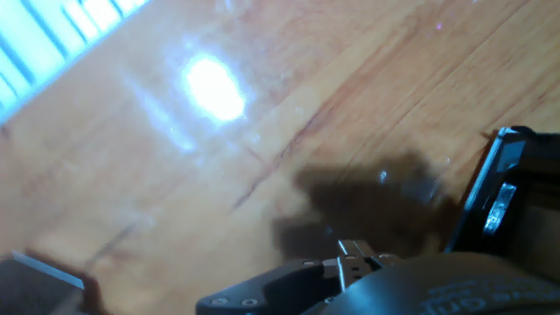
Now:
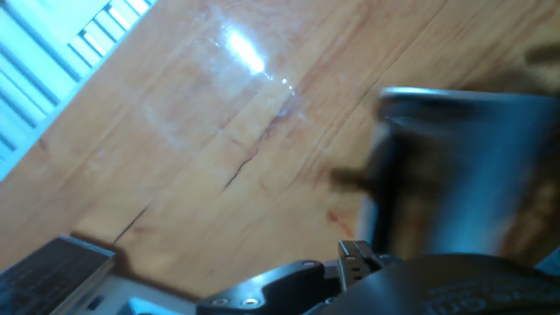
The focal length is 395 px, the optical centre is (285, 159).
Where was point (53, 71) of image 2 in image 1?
[36, 43]
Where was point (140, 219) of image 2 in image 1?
[121, 241]
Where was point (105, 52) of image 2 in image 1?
[106, 26]
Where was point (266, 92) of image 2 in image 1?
[295, 99]
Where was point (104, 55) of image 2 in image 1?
[104, 30]
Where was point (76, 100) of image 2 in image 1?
[59, 81]
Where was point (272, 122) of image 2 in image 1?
[299, 133]
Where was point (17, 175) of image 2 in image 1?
out of view
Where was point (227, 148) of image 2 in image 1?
[242, 160]
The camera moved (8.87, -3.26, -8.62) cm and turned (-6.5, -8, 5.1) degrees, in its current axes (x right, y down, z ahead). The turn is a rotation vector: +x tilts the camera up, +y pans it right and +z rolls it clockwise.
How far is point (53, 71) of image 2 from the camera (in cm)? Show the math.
In image 1: (36, 43)
Lens distortion: small
Without the rotation = (36, 43) rotated by (6.5, 8, -5.1) degrees = (89, 23)
Shift in y = 23 - 71 = -48 px
Pixels from centre = 23 - 159 = -136 px
Depth = (focal length * move down - pixels from centre * move ahead) / shift = (395 * (-3.26) - (-136) * (-8.62)) / (-48) = (-1287.7 - 1172.32) / (-48) = -2460.02 / (-48) = 51.3 cm
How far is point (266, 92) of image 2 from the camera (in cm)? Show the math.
In image 1: (295, 99)
Lens distortion: small
Without the rotation = (295, 99) rotated by (6.5, 8, -5.1) degrees = (344, 48)
Shift in x = 344 - 266 = 78 px
Pixels from centre = 344 - 285 = 59 px
Depth = (focal length * move right - pixels from centre * move ahead) / shift = (395 * 8.87 - 59 * (-8.62)) / 78 = (3503.65 - (-508.58)) / 78 = 4012.23 / 78 = 51.4 cm
